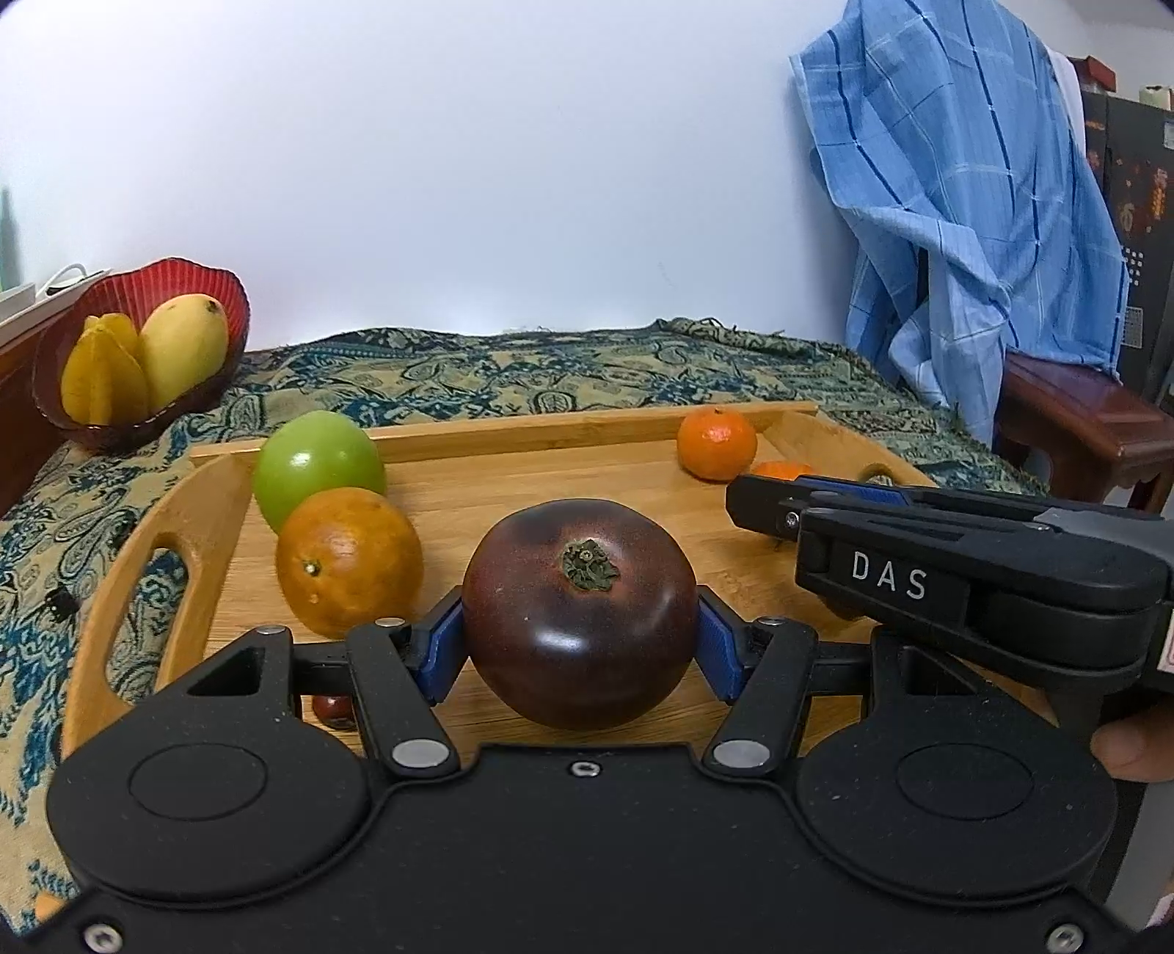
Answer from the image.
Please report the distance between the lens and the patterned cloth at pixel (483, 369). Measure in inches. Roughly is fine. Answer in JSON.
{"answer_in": 17}

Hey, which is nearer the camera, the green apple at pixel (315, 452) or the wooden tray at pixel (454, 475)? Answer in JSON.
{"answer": "green apple"}

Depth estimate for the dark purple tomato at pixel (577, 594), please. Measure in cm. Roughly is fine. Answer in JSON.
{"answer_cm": 12}

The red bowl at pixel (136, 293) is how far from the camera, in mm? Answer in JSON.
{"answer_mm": 389}

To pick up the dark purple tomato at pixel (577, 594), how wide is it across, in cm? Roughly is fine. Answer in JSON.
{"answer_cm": 6}

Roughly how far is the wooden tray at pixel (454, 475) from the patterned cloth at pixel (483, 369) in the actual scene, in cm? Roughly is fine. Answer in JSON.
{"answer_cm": 18}

